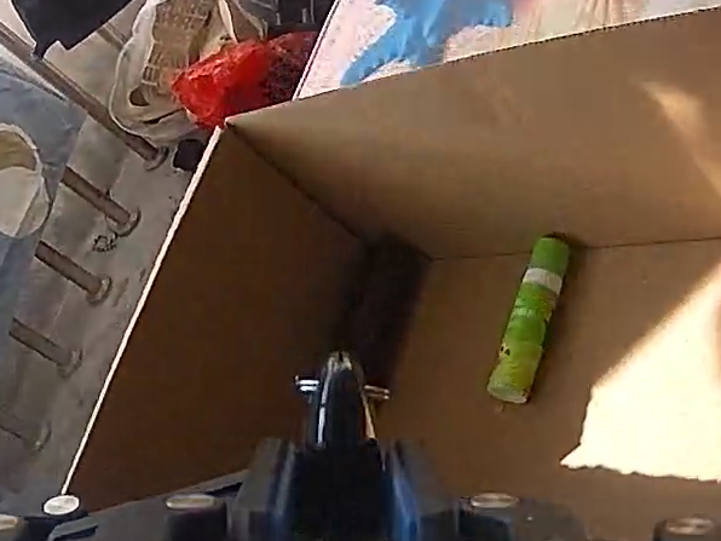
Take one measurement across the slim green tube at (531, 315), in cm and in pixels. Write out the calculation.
True size ~ 7.0 cm
Edges: (505, 403), (556, 237)
Size in the image = sqrt((556 - 505)**2 + (403 - 237)**2) = 174 px
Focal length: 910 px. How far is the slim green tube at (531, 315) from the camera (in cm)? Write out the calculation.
Depth = focal length * true size / size in the image = 910 * 7.0 / 174 = 36.6 cm
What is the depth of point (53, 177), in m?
1.54
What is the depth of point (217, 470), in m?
0.35
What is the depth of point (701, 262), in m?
0.33
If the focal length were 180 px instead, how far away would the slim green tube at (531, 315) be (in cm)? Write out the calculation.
Depth = focal length * true size / size in the image = 180 * 7.0 / 174 = 7.2 cm
